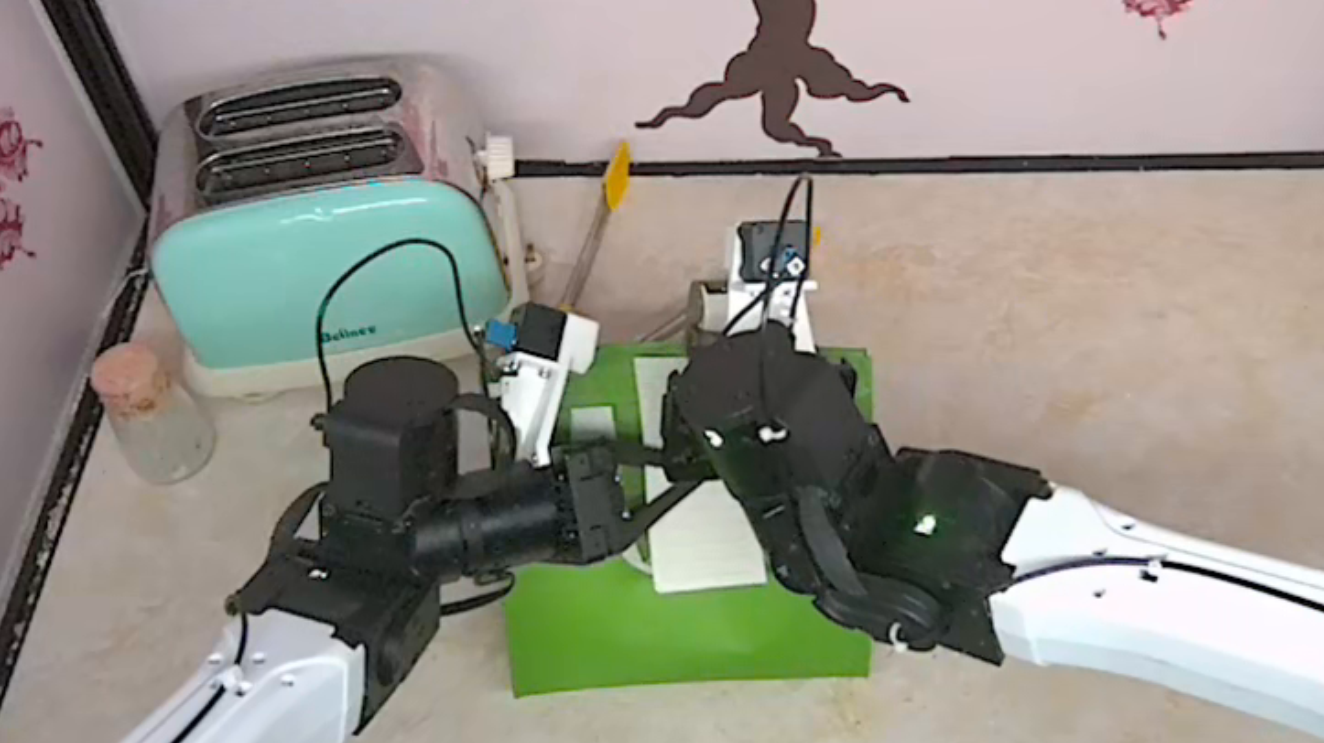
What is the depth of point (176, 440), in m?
1.012
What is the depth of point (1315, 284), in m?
1.154
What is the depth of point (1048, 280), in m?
1.158
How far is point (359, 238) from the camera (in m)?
0.660
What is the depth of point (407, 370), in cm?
68.3
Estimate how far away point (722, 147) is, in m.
1.238
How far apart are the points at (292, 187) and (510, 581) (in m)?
0.377
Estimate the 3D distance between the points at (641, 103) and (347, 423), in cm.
64.6
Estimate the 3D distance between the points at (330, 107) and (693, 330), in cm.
43.9
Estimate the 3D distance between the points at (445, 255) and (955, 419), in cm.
49.4
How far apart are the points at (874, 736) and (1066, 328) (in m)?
0.393
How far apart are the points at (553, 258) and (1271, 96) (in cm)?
68.5
